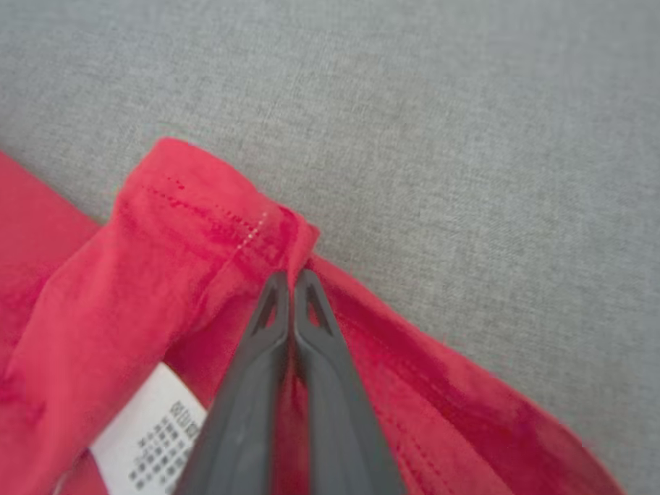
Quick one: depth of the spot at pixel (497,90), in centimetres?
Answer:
Estimated at 15cm.
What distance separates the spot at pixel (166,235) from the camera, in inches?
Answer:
About 4in.
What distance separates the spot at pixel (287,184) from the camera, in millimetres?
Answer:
Its depth is about 131mm.
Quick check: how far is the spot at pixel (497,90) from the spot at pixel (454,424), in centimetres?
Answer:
My estimate is 13cm.
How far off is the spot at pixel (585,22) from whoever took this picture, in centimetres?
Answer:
Its depth is about 17cm.
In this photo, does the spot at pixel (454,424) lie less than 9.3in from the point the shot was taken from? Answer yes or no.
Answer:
yes
